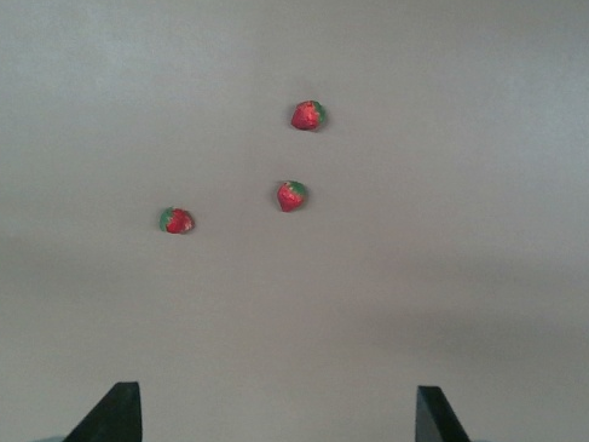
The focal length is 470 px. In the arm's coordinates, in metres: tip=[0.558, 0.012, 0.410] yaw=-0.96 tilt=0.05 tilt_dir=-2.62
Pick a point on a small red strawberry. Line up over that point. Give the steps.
Small red strawberry: at (309, 118)
Where the gripper would land: (303, 217)
Error right in the image ≈ 0.010 m
Error up in the image ≈ 0.117 m
Image right, in the arm's axes = (cos(yaw), sin(yaw)) = (cos(-0.96), sin(-0.96)) = (0.574, -0.819)
Image up, in the arm's axes = (-sin(yaw), cos(yaw)) = (0.819, 0.574)
Move = error right * image right + error up * image up = 0.010 * (0.574, -0.819) + 0.117 * (0.819, 0.574) = (0.102, 0.059) m
New position = tip + move = (0.558, 0.012) + (0.102, 0.059) = (0.660, 0.071) m
Distance to move = sqrt(0.102^2 + 0.059^2) = 0.118 m
Lined up before the move (within 0.02 m)? 0.118 >= 0.02, so no
